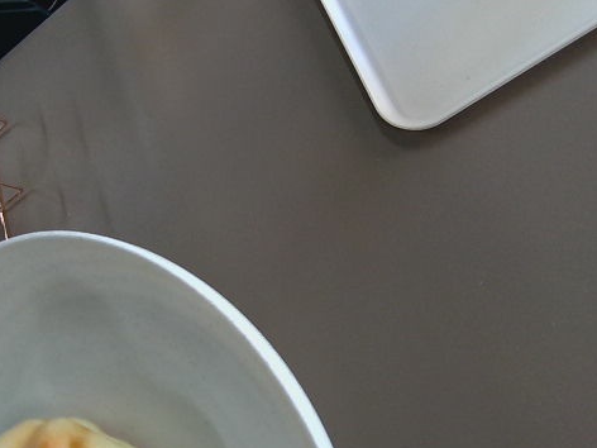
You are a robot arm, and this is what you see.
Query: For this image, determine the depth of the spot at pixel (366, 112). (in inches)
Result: about 17.4 in
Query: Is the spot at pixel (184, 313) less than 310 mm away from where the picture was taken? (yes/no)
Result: yes
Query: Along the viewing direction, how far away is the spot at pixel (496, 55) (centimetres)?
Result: about 40.0 cm
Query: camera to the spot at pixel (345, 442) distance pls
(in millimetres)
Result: about 408 mm
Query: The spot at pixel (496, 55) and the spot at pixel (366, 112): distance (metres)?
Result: about 0.097 m
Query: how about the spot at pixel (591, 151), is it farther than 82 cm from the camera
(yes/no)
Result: no
